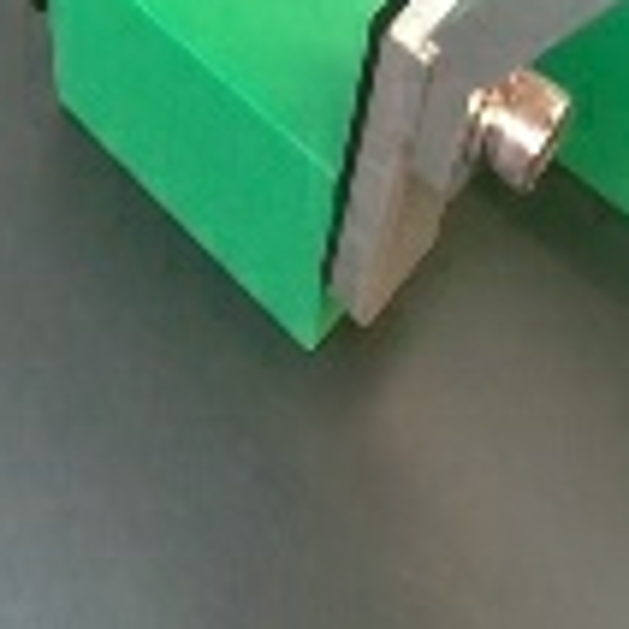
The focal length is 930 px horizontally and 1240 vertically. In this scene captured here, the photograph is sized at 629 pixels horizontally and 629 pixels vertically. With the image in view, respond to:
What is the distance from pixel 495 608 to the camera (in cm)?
13.2

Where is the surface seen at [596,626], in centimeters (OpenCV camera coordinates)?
(3.7, 3.1, 13.3)

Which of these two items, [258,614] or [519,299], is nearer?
[258,614]

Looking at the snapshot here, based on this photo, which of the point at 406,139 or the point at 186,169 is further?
the point at 186,169

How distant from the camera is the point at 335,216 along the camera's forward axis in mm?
139

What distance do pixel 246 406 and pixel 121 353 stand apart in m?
0.02

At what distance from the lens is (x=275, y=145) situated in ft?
0.46

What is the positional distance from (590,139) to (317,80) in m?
0.06

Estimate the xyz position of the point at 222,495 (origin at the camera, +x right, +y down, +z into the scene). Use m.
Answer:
(-0.013, 0.020, 0.135)

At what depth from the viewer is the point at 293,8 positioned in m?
0.15

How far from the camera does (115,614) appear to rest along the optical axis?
124mm

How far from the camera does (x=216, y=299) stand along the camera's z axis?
151 mm

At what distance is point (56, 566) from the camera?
12.5cm

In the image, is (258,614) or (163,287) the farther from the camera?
(163,287)

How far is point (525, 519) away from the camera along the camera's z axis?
140mm

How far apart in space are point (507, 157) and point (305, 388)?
4.2 centimetres

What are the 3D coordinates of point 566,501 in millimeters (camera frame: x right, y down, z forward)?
(35, 20, 142)

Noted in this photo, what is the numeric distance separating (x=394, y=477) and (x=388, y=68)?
4.6 centimetres

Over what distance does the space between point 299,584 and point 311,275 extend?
36 millimetres

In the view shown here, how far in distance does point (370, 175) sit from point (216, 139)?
1.25 inches

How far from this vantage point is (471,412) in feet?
0.48
